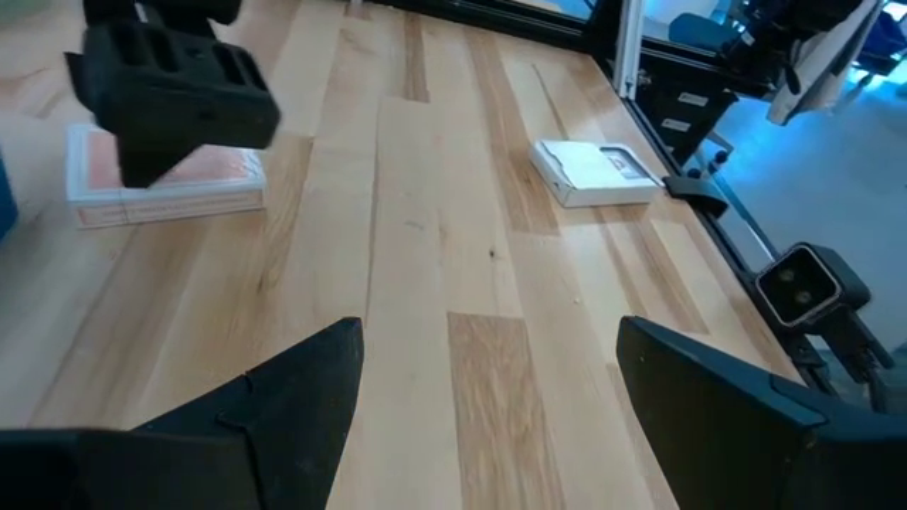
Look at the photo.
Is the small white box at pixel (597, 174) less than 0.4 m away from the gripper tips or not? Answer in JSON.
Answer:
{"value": true}
